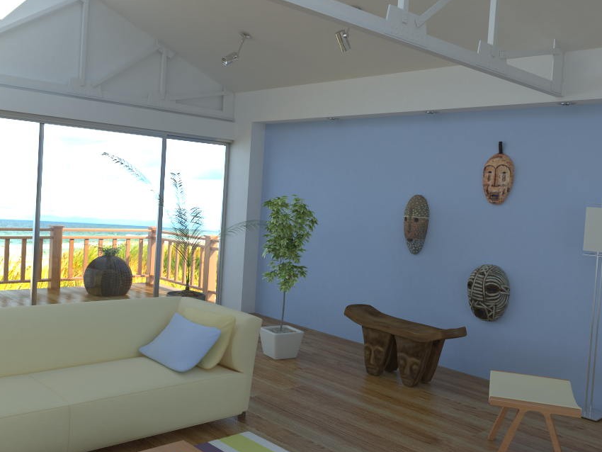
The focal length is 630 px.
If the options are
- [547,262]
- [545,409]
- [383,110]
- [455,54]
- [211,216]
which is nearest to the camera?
[545,409]

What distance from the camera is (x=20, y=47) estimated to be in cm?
578

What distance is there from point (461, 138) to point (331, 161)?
1.56m

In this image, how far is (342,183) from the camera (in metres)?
6.35

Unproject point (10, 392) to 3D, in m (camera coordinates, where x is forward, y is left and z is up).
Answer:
(3.11, 1.42, -0.82)

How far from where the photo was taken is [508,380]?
366cm

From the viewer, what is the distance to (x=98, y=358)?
3816 mm

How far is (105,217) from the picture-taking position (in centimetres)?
644

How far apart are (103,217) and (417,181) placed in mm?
3174

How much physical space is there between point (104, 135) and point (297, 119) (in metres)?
1.97

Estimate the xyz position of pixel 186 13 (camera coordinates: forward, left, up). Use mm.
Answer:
(5859, 1066, 1985)

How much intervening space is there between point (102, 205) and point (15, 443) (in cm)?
378

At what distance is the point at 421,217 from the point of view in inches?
218

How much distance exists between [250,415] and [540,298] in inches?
94.1

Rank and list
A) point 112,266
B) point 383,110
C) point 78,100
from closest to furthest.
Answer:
point 383,110
point 78,100
point 112,266

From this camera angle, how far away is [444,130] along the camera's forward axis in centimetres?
546

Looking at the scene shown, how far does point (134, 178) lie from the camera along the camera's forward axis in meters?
6.62

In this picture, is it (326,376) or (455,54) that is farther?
(326,376)

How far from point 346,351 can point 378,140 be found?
6.59 ft

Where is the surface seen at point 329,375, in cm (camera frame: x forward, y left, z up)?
(497, -23, -118)

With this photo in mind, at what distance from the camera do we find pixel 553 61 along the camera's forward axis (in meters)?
4.36

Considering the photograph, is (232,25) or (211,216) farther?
(211,216)

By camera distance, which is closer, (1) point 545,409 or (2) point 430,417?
(1) point 545,409
